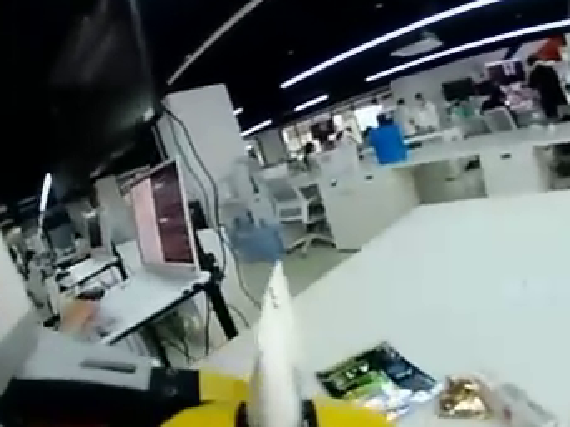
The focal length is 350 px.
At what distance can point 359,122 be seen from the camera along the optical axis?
5184 mm

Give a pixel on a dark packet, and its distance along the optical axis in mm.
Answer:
(374,376), 408 mm

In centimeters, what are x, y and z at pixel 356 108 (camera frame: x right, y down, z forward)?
(112.2, -166.8, 526.9)

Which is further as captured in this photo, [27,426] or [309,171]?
[309,171]

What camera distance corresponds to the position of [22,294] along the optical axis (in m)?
0.108

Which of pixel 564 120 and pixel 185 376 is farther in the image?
pixel 564 120

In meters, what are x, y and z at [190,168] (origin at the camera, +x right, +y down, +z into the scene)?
(-1.244, -0.606, 4.467)

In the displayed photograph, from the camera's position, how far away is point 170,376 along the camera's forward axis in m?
0.133

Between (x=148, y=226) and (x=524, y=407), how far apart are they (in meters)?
0.814

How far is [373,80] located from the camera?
5.243 meters

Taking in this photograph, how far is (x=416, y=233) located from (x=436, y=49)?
5.179 metres

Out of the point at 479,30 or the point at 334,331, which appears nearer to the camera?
the point at 334,331

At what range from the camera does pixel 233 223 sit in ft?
13.978

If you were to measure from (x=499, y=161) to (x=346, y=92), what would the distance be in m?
3.794

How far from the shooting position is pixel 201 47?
11.816 feet

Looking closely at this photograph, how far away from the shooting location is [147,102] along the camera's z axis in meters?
0.479

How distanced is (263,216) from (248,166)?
0.707 m

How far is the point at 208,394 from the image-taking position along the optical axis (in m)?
0.130
